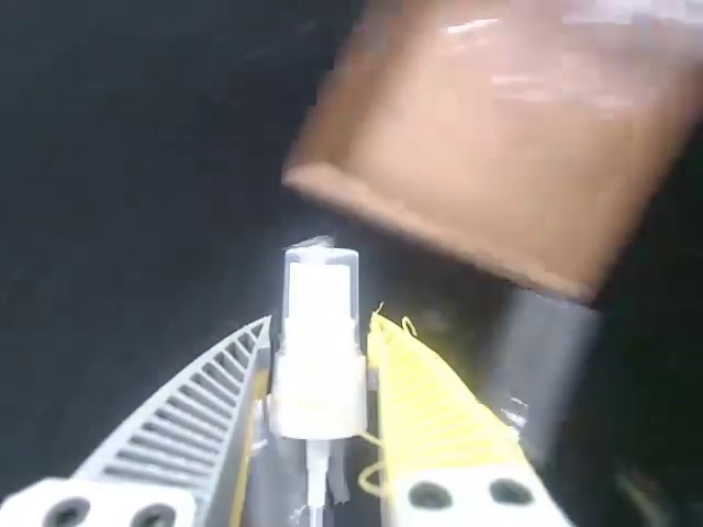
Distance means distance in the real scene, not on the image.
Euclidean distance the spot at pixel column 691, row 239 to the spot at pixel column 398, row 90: 19.0 cm.
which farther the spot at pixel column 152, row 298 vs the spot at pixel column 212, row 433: The spot at pixel column 152, row 298.
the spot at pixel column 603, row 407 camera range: 28.8 cm.
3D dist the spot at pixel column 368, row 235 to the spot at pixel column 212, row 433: 21.8 cm.
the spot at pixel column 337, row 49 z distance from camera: 29.9 cm.
